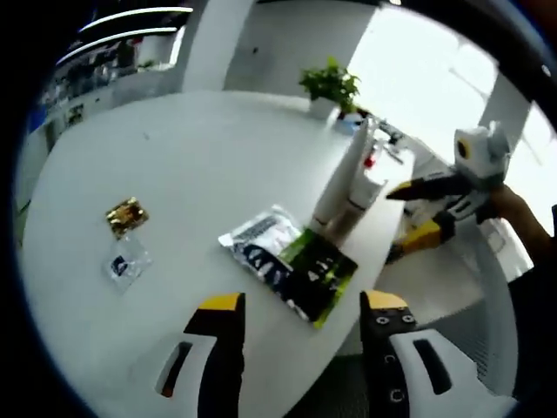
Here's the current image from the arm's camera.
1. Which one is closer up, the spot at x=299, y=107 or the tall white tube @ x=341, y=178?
tall white tube @ x=341, y=178
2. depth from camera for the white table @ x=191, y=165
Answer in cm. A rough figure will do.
31
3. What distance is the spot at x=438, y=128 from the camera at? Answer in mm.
1472
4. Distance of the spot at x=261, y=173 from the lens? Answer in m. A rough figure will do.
0.35
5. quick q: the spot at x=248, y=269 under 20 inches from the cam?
Yes.
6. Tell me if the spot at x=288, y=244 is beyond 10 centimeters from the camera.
Yes.
